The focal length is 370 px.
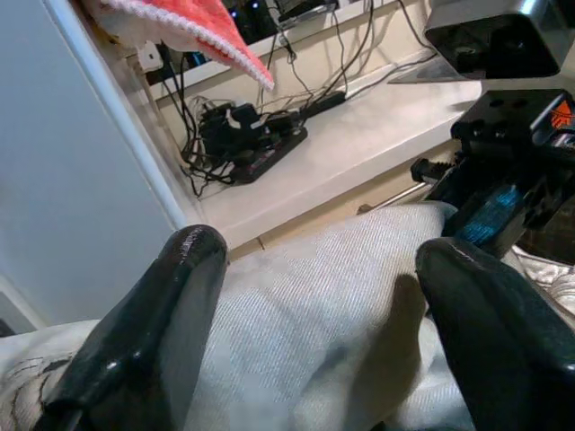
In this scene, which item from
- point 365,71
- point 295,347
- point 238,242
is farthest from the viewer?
point 365,71

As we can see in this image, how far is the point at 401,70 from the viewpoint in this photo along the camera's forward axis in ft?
3.46

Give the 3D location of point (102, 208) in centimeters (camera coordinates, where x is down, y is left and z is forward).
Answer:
(-0.6, 14.5, 28.1)

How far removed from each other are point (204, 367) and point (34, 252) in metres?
0.26

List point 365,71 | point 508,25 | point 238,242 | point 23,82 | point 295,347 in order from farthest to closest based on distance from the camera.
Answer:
1. point 365,71
2. point 238,242
3. point 23,82
4. point 508,25
5. point 295,347

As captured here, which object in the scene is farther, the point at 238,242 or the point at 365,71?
the point at 365,71

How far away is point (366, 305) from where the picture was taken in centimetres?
9.9

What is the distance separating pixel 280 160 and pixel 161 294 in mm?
718

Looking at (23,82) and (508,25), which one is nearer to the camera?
(508,25)

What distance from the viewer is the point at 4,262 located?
0.26m

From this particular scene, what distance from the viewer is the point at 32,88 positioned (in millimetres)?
243

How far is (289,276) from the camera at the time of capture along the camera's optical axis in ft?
0.33

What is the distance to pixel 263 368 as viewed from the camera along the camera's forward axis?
0.09 m

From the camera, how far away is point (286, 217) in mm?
608

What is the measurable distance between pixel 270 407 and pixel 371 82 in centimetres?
103.5

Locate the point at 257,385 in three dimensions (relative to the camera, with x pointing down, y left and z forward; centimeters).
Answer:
(4.0, 0.8, 8.6)

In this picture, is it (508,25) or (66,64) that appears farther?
(66,64)

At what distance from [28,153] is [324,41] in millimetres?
922

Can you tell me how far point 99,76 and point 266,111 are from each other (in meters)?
0.78

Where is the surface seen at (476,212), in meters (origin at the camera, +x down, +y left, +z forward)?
(-0.002, -0.075, 0.147)

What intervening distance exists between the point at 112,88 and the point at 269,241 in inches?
15.23

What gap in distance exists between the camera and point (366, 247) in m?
0.11

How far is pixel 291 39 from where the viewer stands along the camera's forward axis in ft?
3.20
